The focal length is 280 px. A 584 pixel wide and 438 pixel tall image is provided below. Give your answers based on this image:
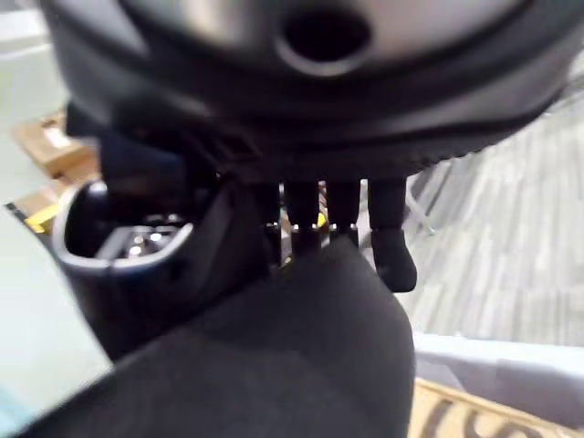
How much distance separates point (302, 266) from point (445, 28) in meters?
0.051

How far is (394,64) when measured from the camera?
0.149 feet

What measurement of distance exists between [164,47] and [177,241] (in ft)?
0.103

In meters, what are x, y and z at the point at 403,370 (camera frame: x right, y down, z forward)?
(0.028, 0.038, 0.073)

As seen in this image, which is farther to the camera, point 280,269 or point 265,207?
point 265,207

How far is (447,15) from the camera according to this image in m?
0.041

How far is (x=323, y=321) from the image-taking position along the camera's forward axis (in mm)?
62

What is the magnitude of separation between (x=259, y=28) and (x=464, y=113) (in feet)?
0.138

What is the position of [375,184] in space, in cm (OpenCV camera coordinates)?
(3.3, -1.7, 11.7)

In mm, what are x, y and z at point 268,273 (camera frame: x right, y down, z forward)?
(-7, 12, 66)

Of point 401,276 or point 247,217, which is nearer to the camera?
point 247,217

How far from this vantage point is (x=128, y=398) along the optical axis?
0.136ft

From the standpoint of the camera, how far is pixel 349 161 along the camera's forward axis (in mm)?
65

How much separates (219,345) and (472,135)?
0.223 ft

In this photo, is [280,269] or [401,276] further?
[401,276]

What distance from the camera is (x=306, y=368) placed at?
56 mm

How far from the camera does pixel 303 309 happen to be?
0.060 meters

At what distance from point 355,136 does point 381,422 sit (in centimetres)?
6.3

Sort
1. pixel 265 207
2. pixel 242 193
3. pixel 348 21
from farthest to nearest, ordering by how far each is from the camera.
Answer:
pixel 265 207, pixel 242 193, pixel 348 21

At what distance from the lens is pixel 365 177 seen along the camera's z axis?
0.248 ft

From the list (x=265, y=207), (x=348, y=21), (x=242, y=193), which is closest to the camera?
(x=348, y=21)

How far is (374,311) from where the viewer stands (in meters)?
0.073

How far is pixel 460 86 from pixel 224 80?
0.042 meters
